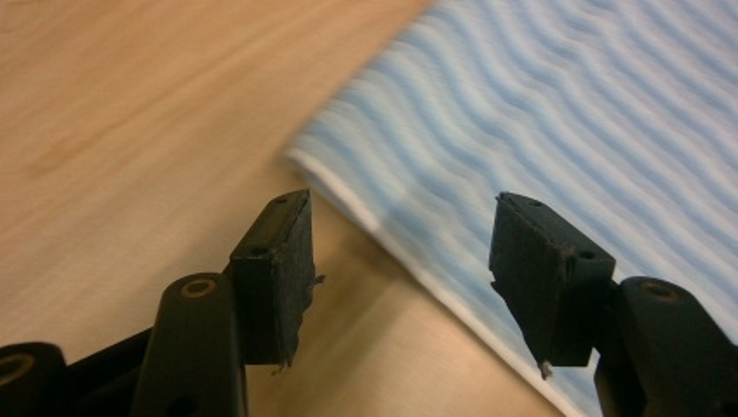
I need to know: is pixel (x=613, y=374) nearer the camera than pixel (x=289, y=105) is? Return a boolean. true
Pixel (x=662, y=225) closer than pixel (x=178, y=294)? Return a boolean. false
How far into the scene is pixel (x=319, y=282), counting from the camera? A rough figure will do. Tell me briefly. Roughly 6 inches.
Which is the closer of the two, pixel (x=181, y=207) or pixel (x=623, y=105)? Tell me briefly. Pixel (x=181, y=207), it seems.
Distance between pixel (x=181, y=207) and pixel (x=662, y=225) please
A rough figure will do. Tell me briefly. Approximately 8 inches.
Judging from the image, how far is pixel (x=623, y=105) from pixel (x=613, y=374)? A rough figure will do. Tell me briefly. It's about 6 inches.
